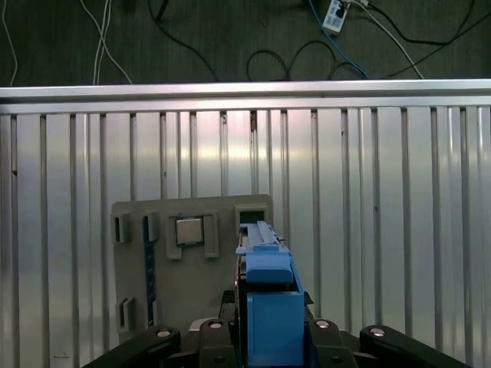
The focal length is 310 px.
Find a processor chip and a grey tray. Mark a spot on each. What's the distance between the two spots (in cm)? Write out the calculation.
Processor chip: at (189, 231), depth ≈ 38.2 cm
Grey tray: at (192, 294), depth ≈ 39.1 cm
Offset in the image plane ≈ 8.3 cm
Depth offset = 39.1 − 38.2 = 0.9 cm
Straight-line distance = √(offset in the image plane² + depth offset²) = √(8.3² + 0.9²) = 8.3 cm
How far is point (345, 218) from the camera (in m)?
0.403
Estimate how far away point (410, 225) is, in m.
0.402
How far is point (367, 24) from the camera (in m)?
1.250
